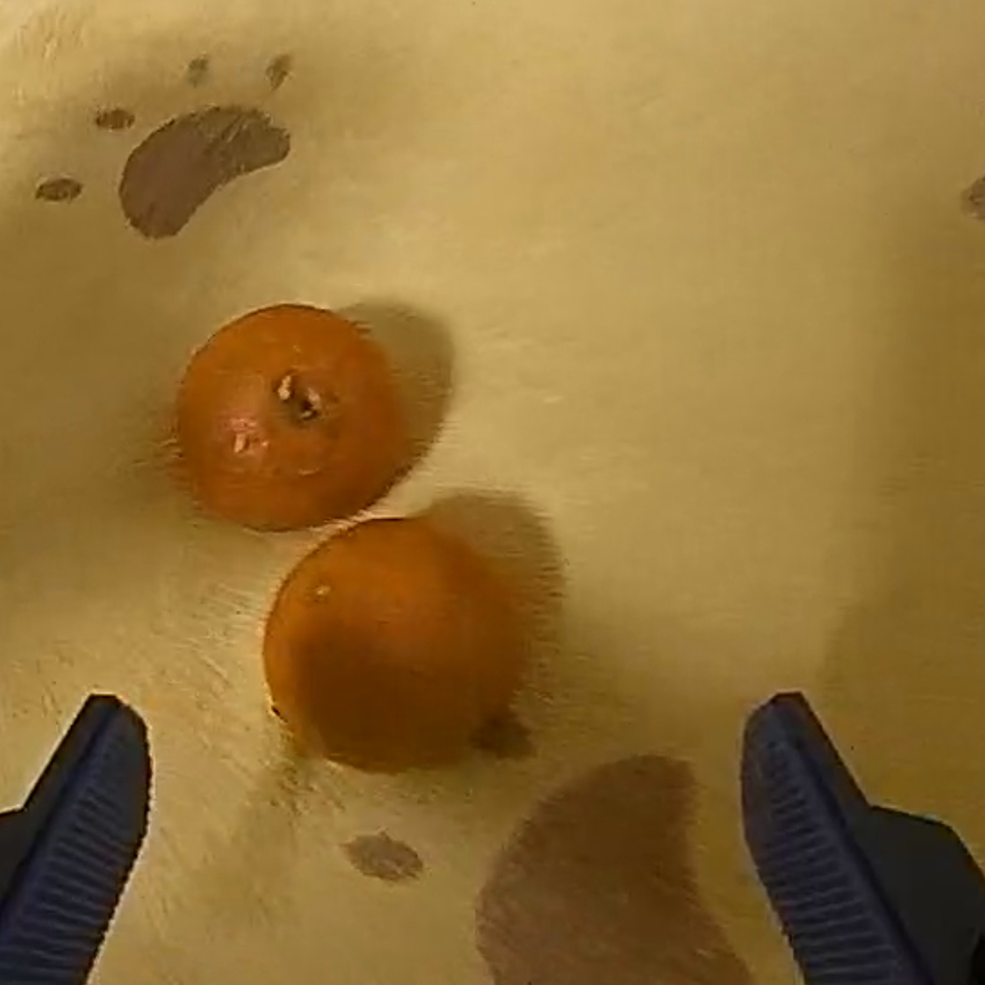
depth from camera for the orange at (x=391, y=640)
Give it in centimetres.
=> 15.0cm
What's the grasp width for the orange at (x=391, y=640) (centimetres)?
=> 3.7cm
